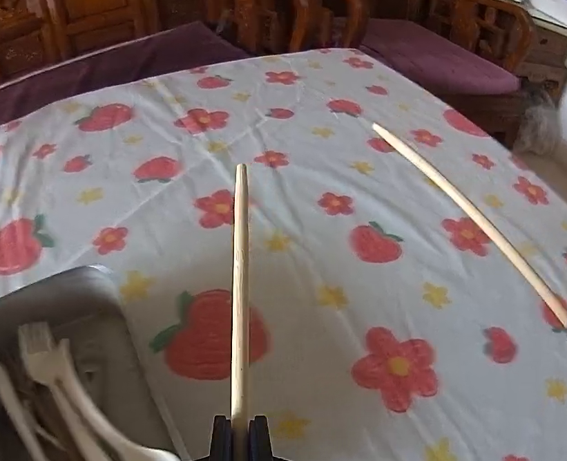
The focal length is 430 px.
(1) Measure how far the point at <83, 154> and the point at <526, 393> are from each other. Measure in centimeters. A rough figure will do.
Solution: 52 cm.
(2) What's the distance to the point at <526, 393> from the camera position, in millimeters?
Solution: 281 mm.
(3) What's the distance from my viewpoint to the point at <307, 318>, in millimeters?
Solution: 316 mm.
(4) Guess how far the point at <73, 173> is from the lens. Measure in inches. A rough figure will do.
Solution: 17 in.
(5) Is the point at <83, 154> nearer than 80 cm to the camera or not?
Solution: Yes.
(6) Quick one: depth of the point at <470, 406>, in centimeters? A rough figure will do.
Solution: 27 cm.
